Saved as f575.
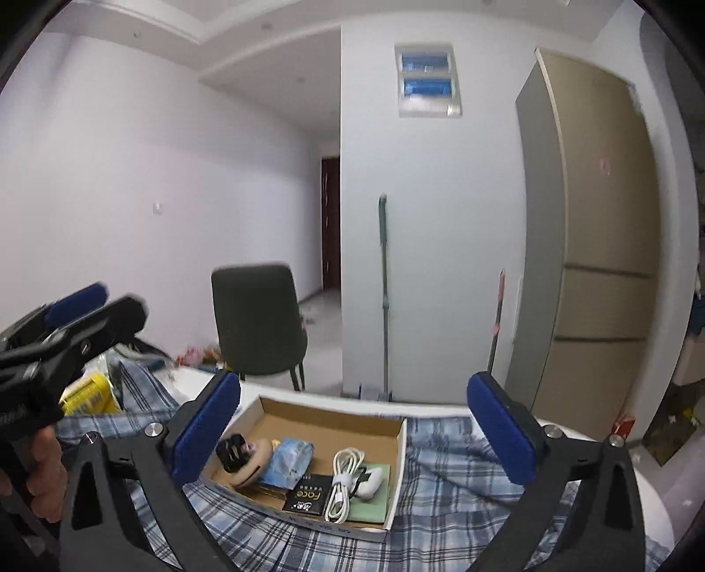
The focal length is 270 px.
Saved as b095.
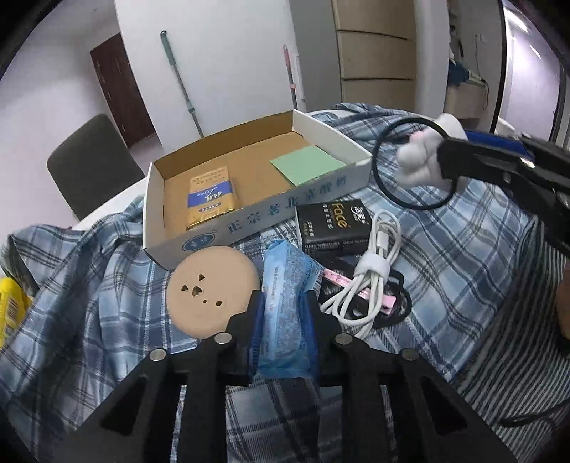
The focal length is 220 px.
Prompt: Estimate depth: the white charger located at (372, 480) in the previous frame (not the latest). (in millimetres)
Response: 247 mm

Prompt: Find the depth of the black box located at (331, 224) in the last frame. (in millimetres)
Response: 175 mm

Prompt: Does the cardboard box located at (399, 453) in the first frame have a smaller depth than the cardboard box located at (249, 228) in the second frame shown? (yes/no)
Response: no

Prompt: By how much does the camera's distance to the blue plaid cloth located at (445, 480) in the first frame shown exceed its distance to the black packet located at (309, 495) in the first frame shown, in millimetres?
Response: 38 mm

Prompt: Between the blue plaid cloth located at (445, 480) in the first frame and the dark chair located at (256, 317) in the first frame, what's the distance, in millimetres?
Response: 969 mm

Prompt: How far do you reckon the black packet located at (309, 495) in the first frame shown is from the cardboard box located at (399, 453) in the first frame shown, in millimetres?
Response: 131 mm

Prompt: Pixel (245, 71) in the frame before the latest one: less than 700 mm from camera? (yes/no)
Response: no

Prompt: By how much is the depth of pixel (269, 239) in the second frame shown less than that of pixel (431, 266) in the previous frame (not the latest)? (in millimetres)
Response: 1086 mm

